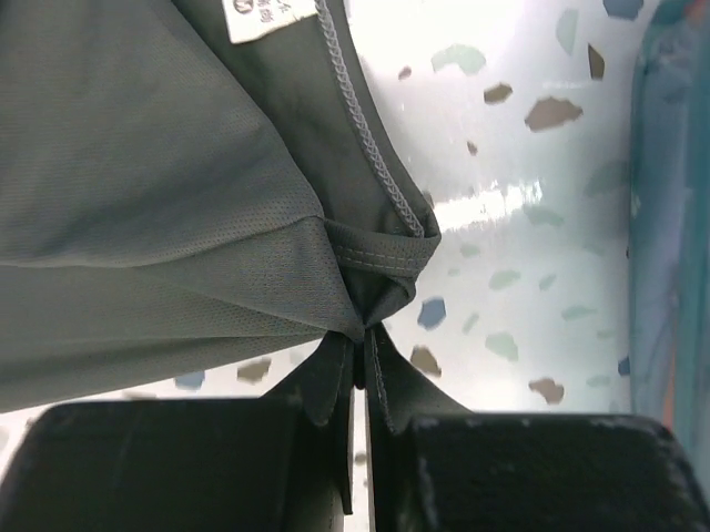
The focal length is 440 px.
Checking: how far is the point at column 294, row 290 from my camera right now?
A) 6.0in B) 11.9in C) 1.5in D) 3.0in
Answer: A)
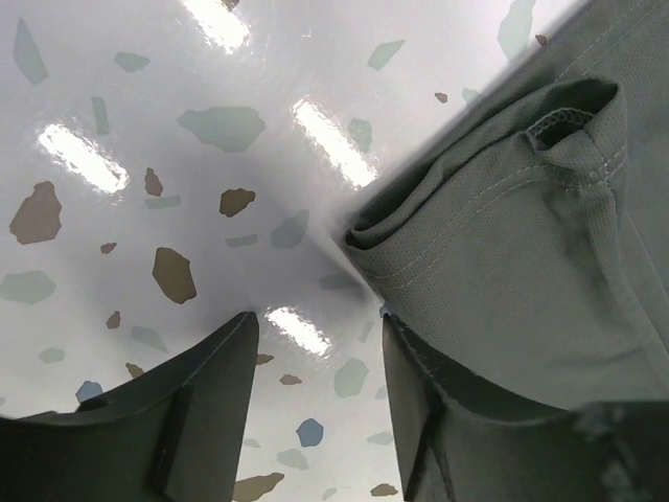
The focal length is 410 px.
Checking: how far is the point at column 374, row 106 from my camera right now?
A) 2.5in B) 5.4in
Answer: B)
